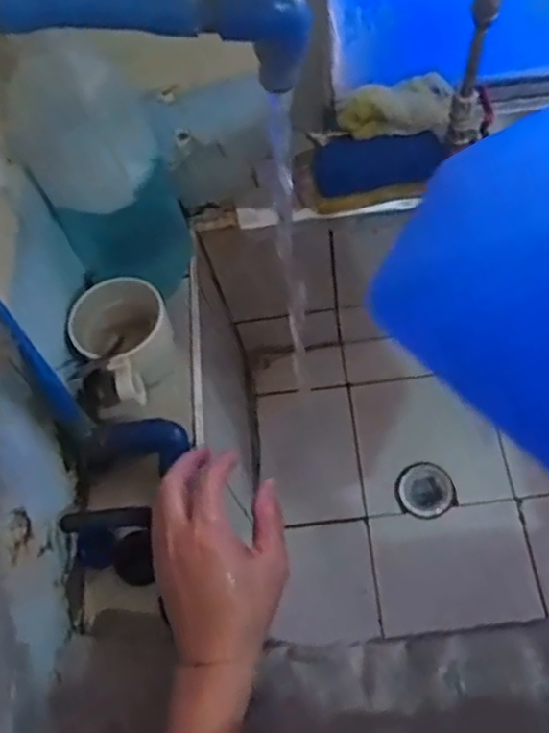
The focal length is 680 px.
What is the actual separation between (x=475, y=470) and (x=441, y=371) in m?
0.467

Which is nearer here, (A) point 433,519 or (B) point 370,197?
(B) point 370,197

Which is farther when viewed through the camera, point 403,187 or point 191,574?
point 403,187

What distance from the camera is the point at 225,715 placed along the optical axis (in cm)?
44.8

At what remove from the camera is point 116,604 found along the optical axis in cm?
61.8

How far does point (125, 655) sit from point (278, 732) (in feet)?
0.524

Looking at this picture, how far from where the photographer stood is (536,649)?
1.725 ft

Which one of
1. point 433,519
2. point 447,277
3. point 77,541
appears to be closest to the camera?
point 447,277

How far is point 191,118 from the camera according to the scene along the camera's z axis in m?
0.685

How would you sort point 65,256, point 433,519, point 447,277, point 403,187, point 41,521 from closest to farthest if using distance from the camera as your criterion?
point 447,277 < point 41,521 < point 65,256 < point 403,187 < point 433,519

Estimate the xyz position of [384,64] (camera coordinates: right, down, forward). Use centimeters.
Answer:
(12.1, -33.1, 73.4)

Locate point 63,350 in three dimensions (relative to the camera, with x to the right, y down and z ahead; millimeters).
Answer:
(-188, -15, 632)

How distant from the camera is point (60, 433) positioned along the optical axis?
1.988ft

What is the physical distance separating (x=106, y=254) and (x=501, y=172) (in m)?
0.422

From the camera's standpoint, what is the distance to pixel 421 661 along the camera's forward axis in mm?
533

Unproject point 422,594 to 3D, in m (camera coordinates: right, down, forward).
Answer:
(0.189, 0.288, 0.864)

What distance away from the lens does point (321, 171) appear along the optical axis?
2.582 ft

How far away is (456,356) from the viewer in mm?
493

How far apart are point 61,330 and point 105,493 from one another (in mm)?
162

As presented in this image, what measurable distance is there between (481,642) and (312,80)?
1.899ft

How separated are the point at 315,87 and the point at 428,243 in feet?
1.153

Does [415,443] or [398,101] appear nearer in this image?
[398,101]

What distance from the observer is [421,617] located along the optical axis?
84.9 centimetres
